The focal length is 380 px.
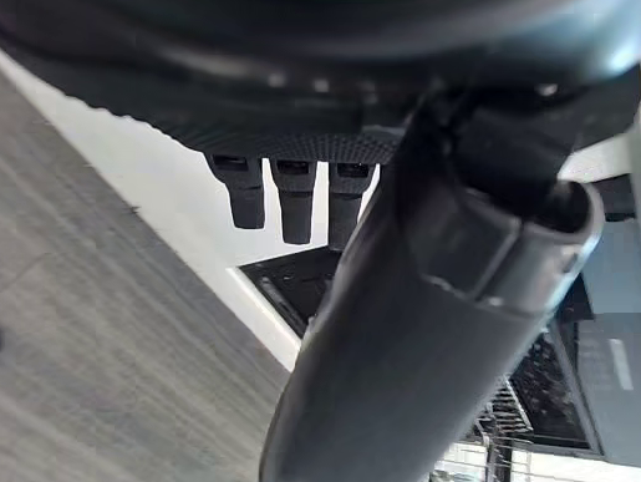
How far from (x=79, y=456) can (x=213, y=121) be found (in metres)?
0.76

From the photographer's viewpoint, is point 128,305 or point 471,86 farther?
point 128,305

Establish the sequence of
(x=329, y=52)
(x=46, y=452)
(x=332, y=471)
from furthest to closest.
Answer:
(x=46, y=452) → (x=332, y=471) → (x=329, y=52)

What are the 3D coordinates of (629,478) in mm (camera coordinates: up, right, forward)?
(-475, 615, 693)

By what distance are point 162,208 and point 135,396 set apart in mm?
342

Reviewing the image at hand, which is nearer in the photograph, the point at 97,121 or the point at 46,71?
the point at 46,71

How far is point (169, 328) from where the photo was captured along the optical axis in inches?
30.32

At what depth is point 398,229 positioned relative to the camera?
5.3 cm

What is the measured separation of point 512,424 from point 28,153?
39.80 inches

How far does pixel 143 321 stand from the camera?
738mm

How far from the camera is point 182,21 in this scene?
0.153 ft

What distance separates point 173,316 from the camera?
0.78 meters

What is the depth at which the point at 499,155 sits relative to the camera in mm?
51

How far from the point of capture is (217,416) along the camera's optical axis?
80.3cm

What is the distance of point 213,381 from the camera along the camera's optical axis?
2.665 feet

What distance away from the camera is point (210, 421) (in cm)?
79.1

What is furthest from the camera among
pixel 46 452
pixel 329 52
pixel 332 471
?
pixel 46 452

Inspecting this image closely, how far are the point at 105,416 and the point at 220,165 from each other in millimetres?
701

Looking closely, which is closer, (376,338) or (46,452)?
(376,338)

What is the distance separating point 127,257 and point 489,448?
81.7 cm

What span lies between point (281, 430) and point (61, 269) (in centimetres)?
72.2

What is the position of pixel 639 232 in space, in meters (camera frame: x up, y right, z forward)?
(0.009, 0.321, 0.355)

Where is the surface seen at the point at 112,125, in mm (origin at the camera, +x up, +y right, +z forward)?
(182, -325, 631)
